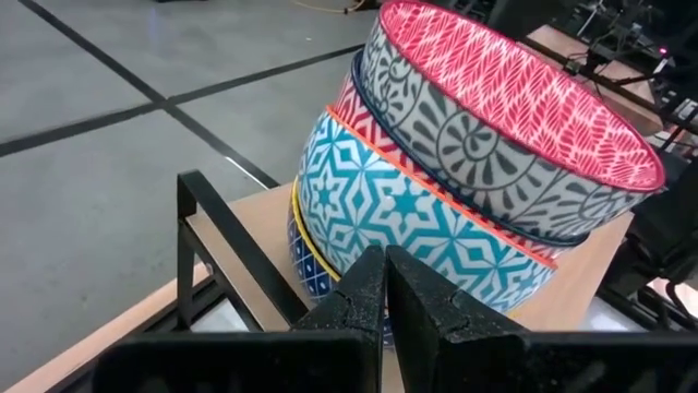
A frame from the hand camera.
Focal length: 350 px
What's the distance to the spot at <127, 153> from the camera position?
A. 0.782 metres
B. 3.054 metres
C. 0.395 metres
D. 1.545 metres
D
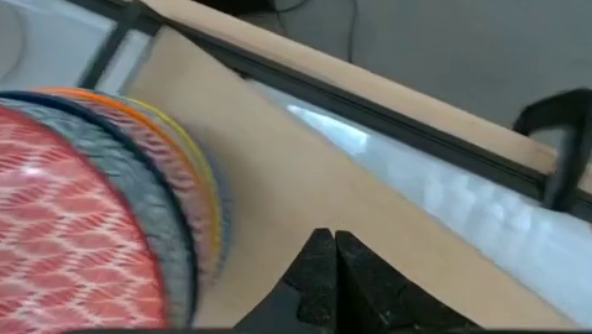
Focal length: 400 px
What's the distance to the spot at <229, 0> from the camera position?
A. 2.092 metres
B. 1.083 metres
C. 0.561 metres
B
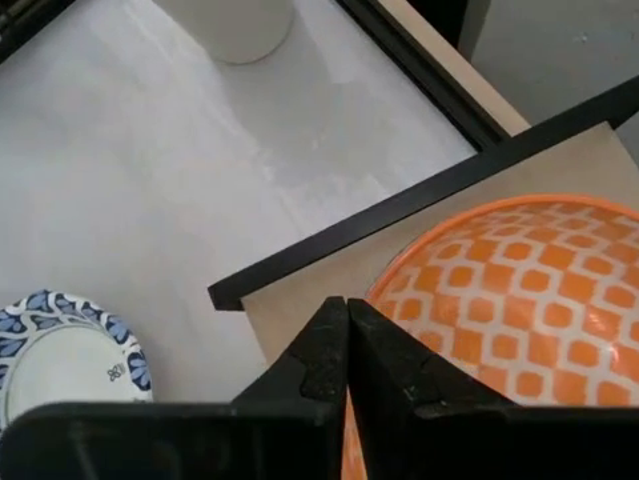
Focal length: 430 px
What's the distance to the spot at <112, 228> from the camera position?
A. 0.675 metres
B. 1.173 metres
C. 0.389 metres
C
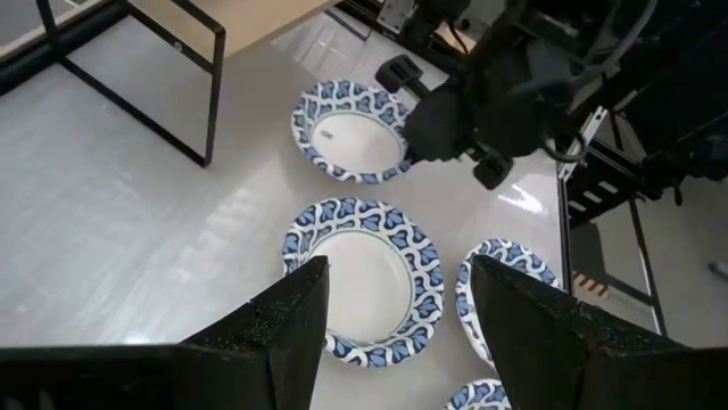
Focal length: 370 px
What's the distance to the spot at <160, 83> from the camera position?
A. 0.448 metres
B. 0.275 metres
A
